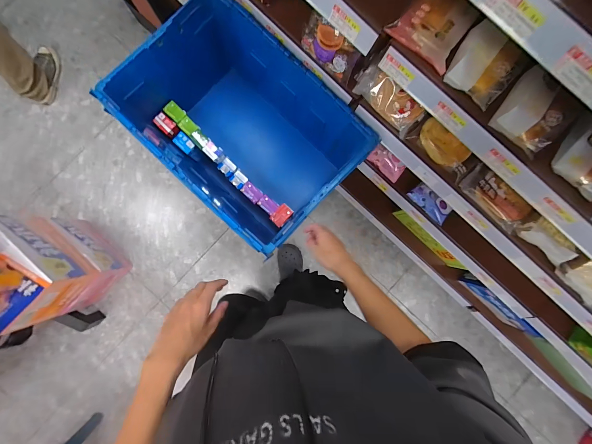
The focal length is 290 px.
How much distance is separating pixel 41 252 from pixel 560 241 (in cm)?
158.9

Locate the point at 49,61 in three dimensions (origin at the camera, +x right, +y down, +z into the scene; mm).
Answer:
(-1219, -794, 1461)

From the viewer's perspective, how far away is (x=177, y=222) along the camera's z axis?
146.5 centimetres

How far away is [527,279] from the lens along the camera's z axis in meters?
0.76

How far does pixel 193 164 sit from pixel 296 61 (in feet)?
1.50

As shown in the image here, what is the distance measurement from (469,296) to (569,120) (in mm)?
1049

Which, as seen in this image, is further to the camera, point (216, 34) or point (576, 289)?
point (216, 34)

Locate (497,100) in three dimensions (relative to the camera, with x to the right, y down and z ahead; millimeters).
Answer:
(329, -197, 460)

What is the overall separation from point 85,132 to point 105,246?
2.033ft

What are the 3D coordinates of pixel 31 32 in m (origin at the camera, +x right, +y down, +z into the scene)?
(-1.362, -0.974, 1.526)

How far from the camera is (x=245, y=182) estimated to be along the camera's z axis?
87.5 cm

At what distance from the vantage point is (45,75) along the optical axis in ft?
4.75

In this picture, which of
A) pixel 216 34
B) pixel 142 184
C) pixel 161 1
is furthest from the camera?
pixel 142 184

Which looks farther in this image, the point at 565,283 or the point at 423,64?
the point at 565,283

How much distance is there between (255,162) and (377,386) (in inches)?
33.69

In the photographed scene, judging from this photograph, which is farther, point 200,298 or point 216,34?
point 216,34

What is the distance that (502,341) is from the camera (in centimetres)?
128.1

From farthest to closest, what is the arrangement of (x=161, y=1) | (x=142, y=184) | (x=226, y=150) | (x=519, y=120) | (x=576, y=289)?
(x=142, y=184) > (x=161, y=1) > (x=226, y=150) > (x=576, y=289) > (x=519, y=120)

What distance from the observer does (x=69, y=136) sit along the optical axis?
1.52 m

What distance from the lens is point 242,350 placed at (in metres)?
0.36

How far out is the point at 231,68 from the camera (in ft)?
3.05

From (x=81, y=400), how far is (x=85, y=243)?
2.817 ft

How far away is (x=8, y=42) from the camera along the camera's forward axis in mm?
1239
